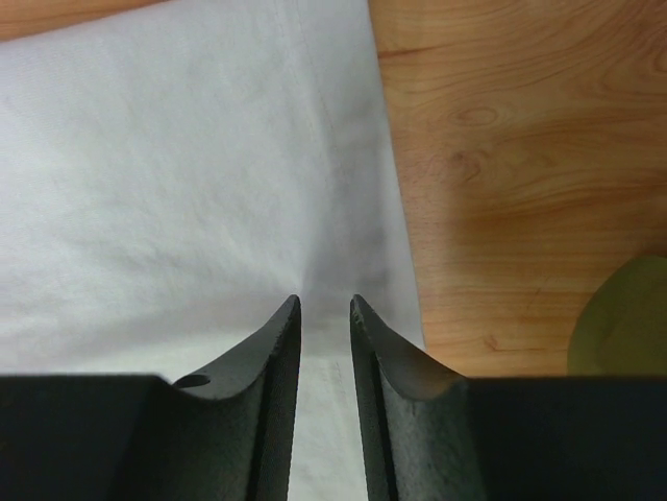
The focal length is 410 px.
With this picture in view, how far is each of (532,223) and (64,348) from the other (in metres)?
0.203

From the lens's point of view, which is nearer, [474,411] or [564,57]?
[474,411]

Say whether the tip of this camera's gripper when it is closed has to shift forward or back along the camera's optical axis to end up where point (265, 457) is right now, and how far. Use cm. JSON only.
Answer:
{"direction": "back", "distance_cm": 8.5}

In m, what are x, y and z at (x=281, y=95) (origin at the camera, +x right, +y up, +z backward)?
(-0.016, 0.052, -0.137)

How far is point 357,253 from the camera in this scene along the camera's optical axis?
0.157 metres

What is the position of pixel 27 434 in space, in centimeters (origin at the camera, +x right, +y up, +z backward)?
(-2.3, -1.4, -3.1)

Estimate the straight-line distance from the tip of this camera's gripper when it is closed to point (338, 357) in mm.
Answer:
35

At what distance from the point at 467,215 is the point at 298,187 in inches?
2.49

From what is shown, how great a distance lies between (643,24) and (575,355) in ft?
0.392

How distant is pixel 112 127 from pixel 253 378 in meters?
0.117

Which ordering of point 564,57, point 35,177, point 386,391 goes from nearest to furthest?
point 386,391 → point 564,57 → point 35,177

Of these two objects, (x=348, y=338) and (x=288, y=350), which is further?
(x=348, y=338)

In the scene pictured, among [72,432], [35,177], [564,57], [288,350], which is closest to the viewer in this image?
[72,432]

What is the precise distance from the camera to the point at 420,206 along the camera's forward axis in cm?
14.9

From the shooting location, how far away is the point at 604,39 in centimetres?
12.7

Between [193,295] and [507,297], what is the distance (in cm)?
12.7

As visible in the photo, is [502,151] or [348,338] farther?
[348,338]

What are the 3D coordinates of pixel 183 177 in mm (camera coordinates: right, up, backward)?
(-54, 26, -149)

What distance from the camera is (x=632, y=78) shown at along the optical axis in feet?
0.430

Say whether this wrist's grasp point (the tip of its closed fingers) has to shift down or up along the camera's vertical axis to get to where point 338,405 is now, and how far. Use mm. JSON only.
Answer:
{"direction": "down", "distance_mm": 51}

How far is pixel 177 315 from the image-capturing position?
0.555 ft

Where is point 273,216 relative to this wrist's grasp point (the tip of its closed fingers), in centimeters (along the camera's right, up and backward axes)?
(-2.0, 3.2, -0.3)

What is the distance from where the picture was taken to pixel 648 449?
30mm

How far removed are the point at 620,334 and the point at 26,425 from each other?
165mm

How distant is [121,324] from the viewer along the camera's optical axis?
0.565ft

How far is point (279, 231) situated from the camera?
0.506 ft

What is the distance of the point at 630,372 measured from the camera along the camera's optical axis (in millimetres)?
130
